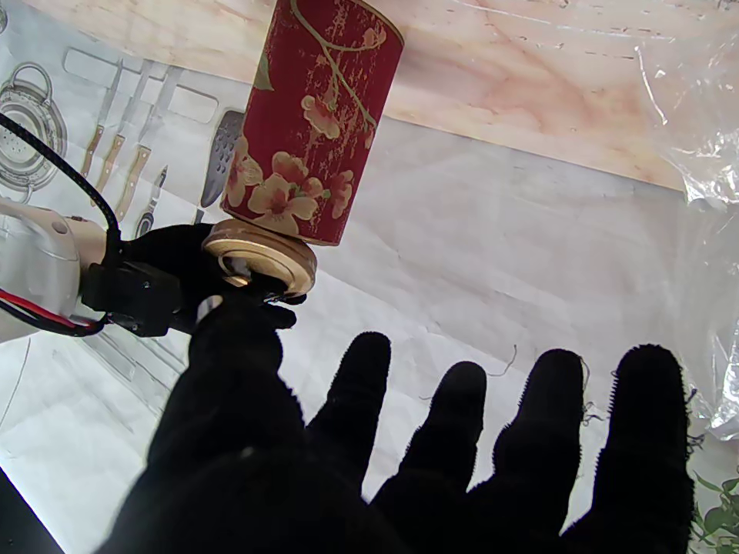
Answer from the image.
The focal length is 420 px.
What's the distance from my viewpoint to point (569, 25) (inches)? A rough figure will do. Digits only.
9

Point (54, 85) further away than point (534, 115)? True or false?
true

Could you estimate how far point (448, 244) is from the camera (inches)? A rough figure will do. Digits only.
21

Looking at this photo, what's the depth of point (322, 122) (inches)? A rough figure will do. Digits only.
11

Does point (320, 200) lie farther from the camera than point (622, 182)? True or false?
false

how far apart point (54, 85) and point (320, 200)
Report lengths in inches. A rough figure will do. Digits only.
36

